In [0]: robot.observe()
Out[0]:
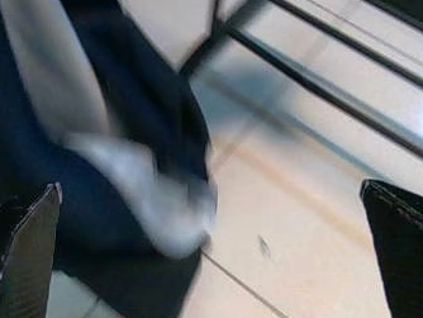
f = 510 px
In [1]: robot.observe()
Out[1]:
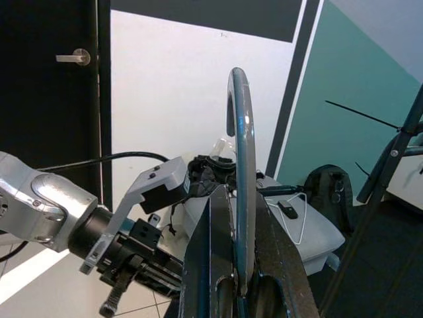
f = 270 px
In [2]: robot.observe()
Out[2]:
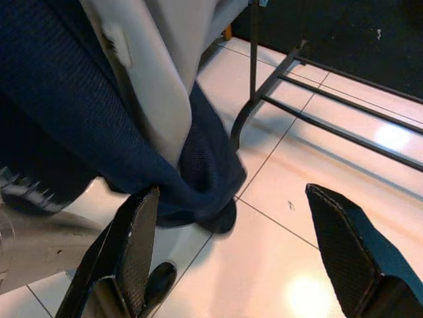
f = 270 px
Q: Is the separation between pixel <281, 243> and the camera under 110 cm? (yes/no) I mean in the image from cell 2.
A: Yes
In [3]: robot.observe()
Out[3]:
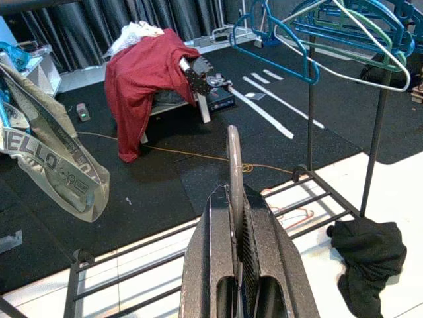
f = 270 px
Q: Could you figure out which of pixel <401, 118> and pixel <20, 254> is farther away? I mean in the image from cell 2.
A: Pixel <401, 118>
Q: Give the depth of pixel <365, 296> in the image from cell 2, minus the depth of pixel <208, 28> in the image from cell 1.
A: -92.6 cm
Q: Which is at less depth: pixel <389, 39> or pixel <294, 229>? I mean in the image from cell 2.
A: Pixel <294, 229>
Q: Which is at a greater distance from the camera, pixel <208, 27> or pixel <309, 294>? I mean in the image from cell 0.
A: Pixel <208, 27>
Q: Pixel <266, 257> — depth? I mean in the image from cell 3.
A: 7.0 cm
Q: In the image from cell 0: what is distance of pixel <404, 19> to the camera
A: 93.8 cm
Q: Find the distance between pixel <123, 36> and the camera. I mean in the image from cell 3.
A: 166.2 cm
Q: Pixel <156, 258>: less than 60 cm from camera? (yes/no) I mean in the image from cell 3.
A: No
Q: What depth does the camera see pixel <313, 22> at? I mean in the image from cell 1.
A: 111.5 cm
